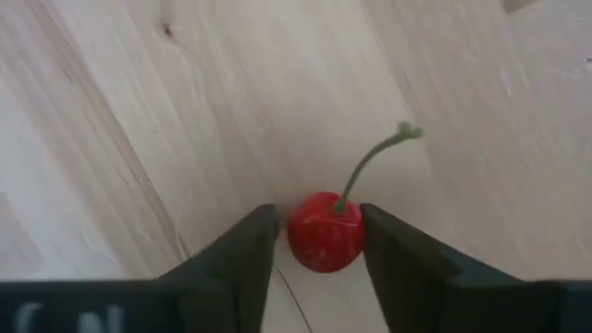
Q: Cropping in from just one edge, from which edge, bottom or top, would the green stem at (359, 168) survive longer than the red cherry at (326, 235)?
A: bottom
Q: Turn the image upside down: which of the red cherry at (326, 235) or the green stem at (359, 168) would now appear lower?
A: the green stem
